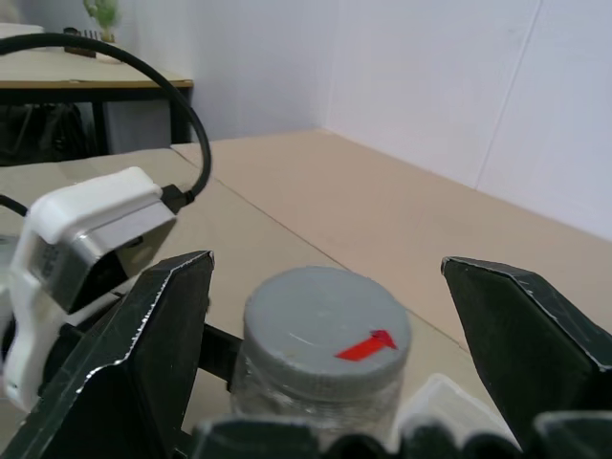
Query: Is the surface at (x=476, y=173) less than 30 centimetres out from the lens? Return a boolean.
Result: false
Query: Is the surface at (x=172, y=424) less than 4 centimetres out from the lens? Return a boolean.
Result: false
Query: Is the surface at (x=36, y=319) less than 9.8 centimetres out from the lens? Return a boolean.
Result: false
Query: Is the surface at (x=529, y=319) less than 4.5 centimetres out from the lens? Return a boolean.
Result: false
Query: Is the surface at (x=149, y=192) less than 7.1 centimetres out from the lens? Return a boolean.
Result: false
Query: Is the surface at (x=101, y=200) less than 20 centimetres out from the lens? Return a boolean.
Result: true
